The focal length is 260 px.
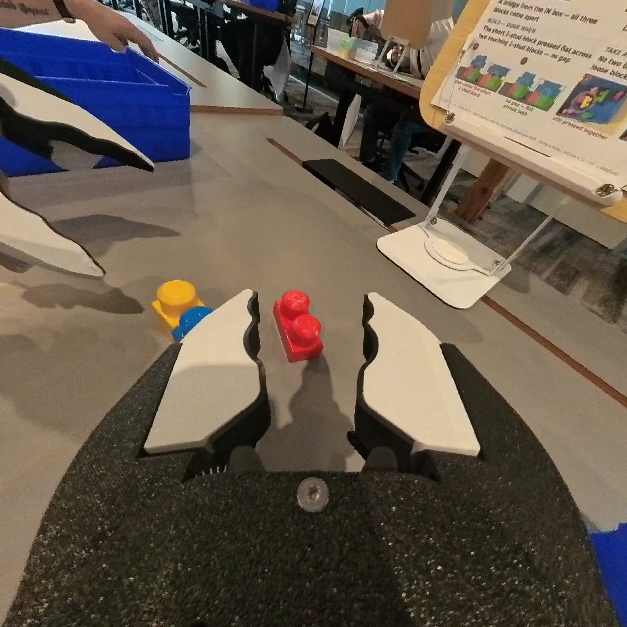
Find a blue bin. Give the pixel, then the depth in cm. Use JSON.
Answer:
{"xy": [112, 98], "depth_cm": 33.9}

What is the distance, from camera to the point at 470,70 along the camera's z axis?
0.334 m

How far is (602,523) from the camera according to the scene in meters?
0.217

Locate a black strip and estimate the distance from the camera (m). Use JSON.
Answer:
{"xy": [359, 190], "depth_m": 0.542}

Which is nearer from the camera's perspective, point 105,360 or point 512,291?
point 105,360

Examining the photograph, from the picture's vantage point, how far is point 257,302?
132 millimetres

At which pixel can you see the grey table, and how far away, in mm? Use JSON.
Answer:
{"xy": [237, 217], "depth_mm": 383}

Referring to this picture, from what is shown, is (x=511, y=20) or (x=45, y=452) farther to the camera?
(x=511, y=20)

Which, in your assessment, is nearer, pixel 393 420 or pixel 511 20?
pixel 393 420

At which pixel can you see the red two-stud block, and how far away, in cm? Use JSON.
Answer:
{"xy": [298, 329], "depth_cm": 22.9}

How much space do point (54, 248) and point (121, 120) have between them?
1.063ft

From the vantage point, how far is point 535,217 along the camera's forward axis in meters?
2.800

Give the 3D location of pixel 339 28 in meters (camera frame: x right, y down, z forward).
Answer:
(0.389, -4.261, 3.939)

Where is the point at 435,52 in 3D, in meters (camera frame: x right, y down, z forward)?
(0.705, -1.516, 1.525)

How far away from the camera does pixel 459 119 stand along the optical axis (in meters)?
0.333

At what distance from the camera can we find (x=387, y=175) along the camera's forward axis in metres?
2.178

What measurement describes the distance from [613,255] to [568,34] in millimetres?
3574

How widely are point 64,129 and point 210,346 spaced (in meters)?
0.218

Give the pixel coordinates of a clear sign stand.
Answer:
(441, 268)

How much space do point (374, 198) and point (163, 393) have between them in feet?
1.811

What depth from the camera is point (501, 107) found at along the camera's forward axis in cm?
32.0

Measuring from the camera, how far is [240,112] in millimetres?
683
